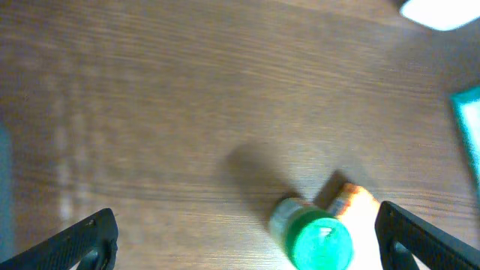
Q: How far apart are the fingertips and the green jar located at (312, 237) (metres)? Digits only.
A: 0.170
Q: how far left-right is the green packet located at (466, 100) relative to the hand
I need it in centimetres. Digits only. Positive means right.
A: +34.1
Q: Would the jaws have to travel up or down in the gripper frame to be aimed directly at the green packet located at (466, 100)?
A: down
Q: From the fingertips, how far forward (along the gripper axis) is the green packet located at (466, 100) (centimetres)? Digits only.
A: 28.1
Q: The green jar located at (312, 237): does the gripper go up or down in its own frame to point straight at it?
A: down
